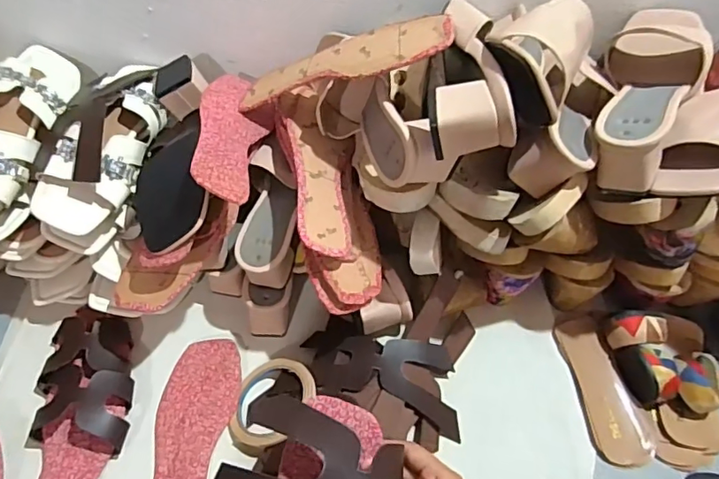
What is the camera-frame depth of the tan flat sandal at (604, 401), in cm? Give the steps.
Edges: (579, 316), (633, 468)
True span across the line of sight ≈ 18.1 cm
Apparent span = √((633 − 579)² + (468 − 316)²) = 161 px
Focal length ≈ 530 px
Distance from the camera = focal length × true span ÷ apparent span = 530 × 18.1 ÷ 161 = 59.6 cm
